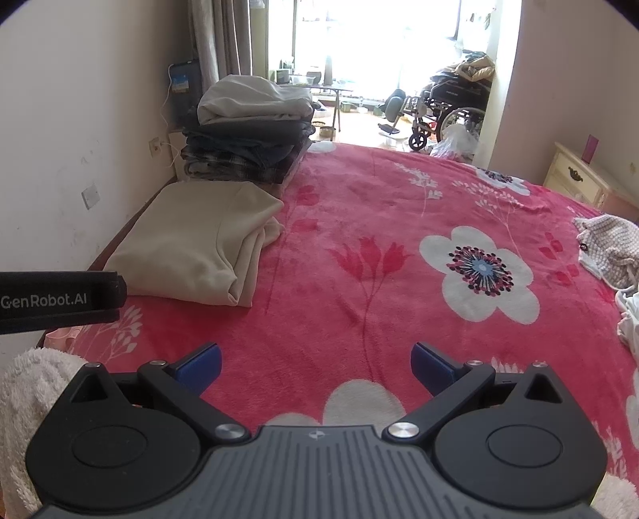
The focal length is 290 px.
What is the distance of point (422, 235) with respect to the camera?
0.500 metres

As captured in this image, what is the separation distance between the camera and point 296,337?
1.108 feet

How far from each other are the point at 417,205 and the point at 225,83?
0.484 meters

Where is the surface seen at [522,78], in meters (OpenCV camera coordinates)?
(1.142, -1.088, 1.086)

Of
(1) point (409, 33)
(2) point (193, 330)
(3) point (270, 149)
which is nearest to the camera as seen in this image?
(2) point (193, 330)

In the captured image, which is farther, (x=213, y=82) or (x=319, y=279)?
(x=213, y=82)

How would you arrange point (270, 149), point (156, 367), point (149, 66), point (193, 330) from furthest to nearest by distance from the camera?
point (149, 66) → point (270, 149) → point (193, 330) → point (156, 367)

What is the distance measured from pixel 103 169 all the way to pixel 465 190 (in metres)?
1.316

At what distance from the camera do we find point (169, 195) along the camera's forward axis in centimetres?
46.0

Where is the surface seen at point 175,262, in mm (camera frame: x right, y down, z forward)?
(-177, -12, 336)

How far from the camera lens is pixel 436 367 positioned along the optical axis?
10.2 cm

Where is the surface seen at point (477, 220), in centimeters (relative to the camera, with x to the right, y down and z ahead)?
(33.1, -10.7, 54.8)

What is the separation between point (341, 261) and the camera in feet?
1.429

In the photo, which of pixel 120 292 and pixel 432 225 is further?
pixel 432 225

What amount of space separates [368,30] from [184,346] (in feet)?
10.650

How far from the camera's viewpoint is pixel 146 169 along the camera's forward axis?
1240 mm

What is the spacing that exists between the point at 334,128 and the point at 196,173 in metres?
2.094

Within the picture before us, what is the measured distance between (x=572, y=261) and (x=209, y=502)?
0.739 metres

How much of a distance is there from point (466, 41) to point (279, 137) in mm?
2861

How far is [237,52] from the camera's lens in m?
1.172

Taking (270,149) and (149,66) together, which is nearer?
(270,149)

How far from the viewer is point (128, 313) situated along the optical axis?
13.46 inches

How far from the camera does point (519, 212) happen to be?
0.593 metres
